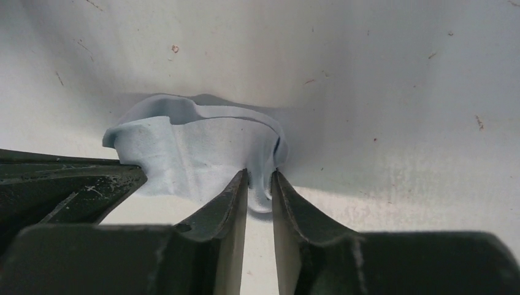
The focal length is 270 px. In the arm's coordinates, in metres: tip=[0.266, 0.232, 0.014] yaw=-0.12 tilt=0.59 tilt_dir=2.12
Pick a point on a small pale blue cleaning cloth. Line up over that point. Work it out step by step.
Small pale blue cleaning cloth: at (192, 142)
Going straight down, the gripper lands at: (260, 176)
Error right in the image ≈ -0.041 m
Error up in the image ≈ 0.015 m
Image right, in the arm's axes = (cos(yaw), sin(yaw)) = (cos(-0.12), sin(-0.12)) = (0.993, -0.120)
Image up, in the arm's axes = (-sin(yaw), cos(yaw)) = (0.120, 0.993)
Move = error right × image right + error up × image up = -0.041 × (0.993, -0.120) + 0.015 × (0.120, 0.993) = (-0.039, 0.020) m
Goal = tip + move = (0.266, 0.232) + (-0.039, 0.020) = (0.227, 0.252) m
Length of the move = √((-0.039)² + 0.020²) = 0.044 m
Lined up already (within 0.02 m)? 0.044 ≥ 0.02, so no
